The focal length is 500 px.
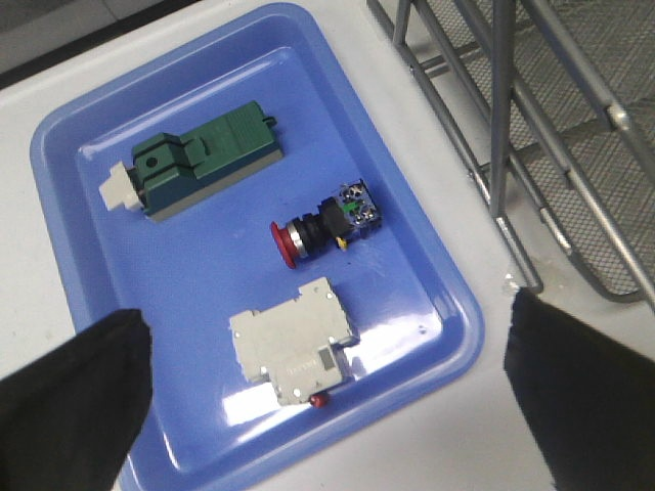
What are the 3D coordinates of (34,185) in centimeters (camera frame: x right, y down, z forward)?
(-25.8, -3.3, 44.3)

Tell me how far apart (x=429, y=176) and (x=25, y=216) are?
0.34m

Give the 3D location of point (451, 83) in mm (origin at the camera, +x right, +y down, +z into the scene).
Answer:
(99, -112, 405)

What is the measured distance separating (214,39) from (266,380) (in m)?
0.28

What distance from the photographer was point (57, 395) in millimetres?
72

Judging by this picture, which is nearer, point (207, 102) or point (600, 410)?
point (600, 410)

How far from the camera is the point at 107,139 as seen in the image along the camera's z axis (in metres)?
0.44

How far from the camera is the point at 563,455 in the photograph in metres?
0.09

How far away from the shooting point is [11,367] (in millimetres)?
397

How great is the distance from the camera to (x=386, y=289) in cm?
36.2

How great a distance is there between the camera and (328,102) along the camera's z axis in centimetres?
40.8

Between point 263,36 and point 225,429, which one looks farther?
point 263,36

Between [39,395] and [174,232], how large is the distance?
1.137 ft

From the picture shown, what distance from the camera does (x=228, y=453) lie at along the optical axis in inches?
13.51

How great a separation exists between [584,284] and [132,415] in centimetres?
33.0

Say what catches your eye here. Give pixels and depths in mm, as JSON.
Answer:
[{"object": "blue tray", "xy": [430, 257], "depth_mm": 336}, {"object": "white block", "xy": [293, 355], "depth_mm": 322}, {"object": "button", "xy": [325, 223], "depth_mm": 355}, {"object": "green block", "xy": [201, 164], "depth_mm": 383}]

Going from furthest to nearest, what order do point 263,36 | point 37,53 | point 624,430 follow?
1. point 37,53
2. point 263,36
3. point 624,430

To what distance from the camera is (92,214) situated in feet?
1.38
